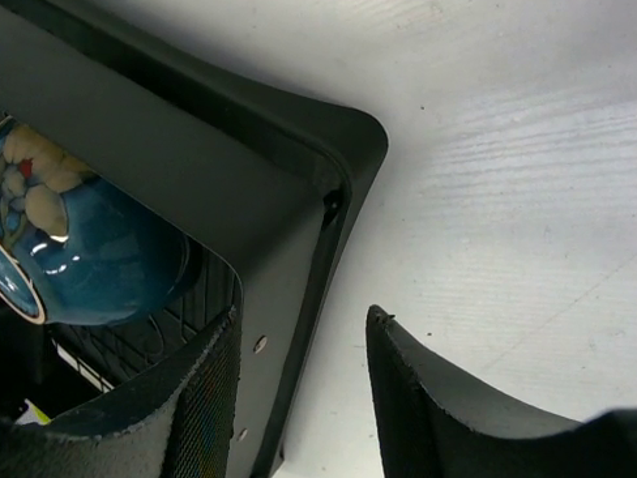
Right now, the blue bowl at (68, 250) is 120 mm from the gripper tips.
